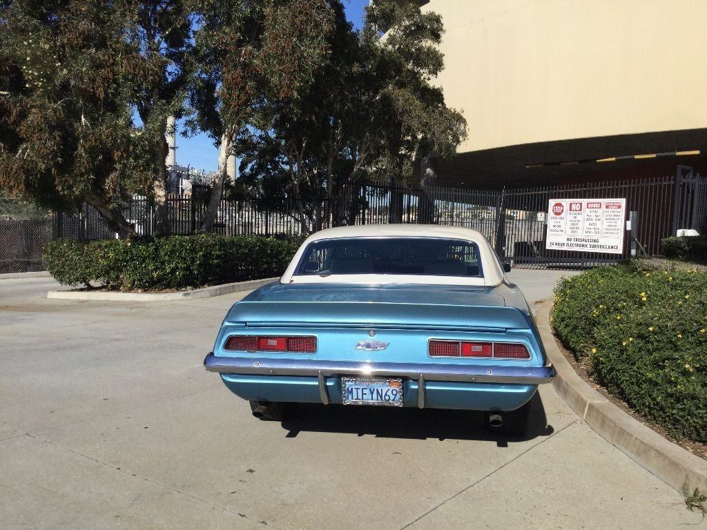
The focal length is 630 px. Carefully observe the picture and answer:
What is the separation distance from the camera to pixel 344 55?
55.3 feet

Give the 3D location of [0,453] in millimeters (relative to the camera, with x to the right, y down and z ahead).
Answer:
(-2296, 1227, 4078)

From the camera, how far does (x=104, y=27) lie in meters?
12.2

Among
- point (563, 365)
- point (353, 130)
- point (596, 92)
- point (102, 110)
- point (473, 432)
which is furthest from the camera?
point (596, 92)

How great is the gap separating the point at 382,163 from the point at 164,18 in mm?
10814

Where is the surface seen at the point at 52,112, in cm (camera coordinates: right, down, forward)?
(-538, -273, 1123)

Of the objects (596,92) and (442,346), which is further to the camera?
(596,92)

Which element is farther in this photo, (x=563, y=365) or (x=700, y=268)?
(x=700, y=268)

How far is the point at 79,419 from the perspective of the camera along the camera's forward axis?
15.7 ft

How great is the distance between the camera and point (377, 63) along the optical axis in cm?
1881

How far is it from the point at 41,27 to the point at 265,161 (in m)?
9.57

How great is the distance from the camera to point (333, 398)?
12.9 feet

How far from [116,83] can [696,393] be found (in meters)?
11.7

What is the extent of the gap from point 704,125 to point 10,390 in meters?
22.4

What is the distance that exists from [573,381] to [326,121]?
558 inches

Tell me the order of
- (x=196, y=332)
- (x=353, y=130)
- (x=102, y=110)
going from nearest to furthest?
(x=196, y=332) < (x=102, y=110) < (x=353, y=130)

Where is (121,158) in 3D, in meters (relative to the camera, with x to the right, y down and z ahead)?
(-4.35, -2.00, 11.76)

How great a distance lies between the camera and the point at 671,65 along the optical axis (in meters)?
21.5

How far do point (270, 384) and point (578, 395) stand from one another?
2612mm

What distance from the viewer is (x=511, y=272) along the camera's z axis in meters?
19.4

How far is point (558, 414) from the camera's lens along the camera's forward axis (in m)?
5.06

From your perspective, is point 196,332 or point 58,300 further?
point 58,300

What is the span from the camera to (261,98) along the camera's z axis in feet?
45.4
